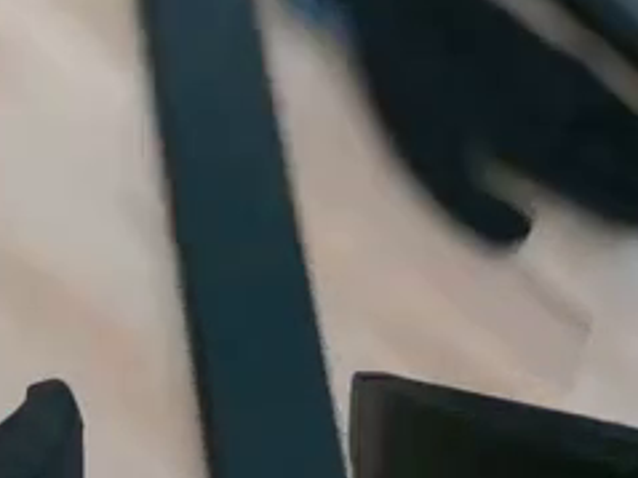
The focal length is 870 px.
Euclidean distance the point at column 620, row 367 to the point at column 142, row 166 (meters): 0.235
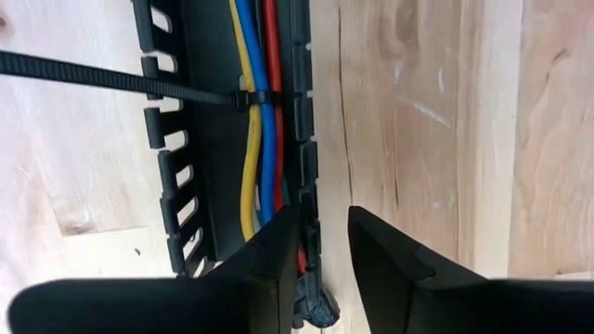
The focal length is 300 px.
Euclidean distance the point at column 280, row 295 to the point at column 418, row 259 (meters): 0.031
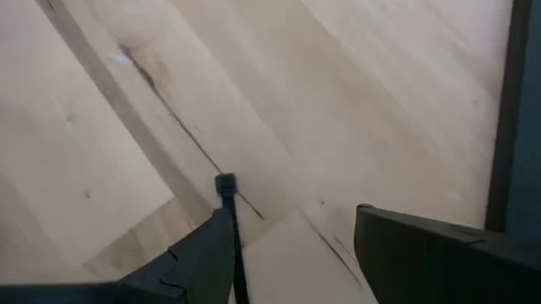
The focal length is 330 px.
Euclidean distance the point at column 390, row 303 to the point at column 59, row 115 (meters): 0.132
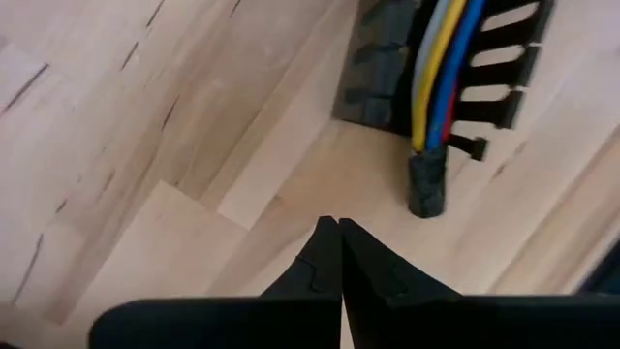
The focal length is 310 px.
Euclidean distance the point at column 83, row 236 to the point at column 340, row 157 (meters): 0.113
